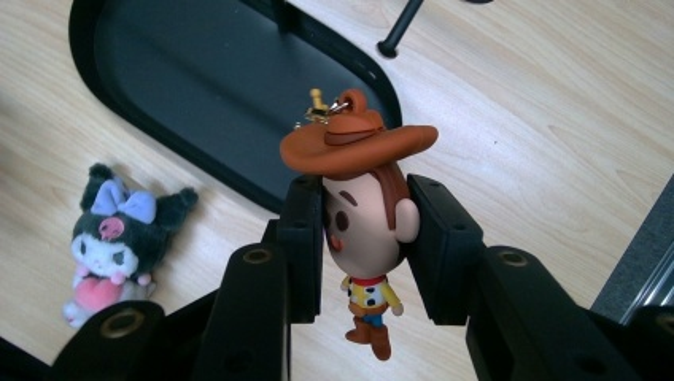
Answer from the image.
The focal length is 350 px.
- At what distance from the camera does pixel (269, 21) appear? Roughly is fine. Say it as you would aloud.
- Thirty-one centimetres
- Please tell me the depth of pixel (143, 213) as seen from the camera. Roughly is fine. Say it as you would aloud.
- Twenty-seven centimetres
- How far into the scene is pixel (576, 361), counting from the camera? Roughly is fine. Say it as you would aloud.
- Five centimetres
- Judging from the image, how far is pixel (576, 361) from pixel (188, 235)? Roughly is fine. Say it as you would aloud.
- Thirty-one centimetres
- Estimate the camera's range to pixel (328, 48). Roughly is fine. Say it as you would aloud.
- Thirty-one centimetres
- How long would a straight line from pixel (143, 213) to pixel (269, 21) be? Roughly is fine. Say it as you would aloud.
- Twenty centimetres
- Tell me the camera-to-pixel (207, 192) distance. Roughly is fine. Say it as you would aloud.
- Thirty-one centimetres
